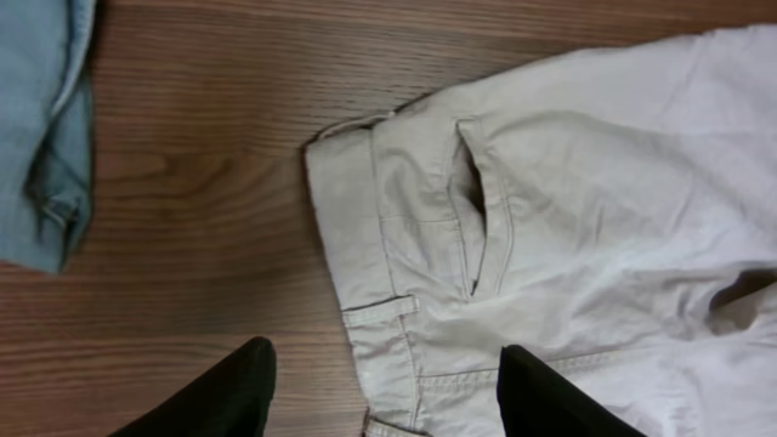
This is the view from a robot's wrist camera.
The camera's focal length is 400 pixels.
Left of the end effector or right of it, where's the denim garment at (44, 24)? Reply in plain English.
To reach the denim garment at (44, 24), the hand has to go left.
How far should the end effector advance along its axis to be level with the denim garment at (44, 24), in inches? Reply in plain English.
Looking down the gripper's axis, the fingertips are behind the denim garment at (44, 24) by 5.6 inches.
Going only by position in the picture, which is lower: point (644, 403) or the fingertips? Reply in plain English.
Point (644, 403) is lower in the picture.
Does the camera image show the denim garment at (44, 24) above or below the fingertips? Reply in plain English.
The denim garment at (44, 24) appears above the fingertips in the camera image.
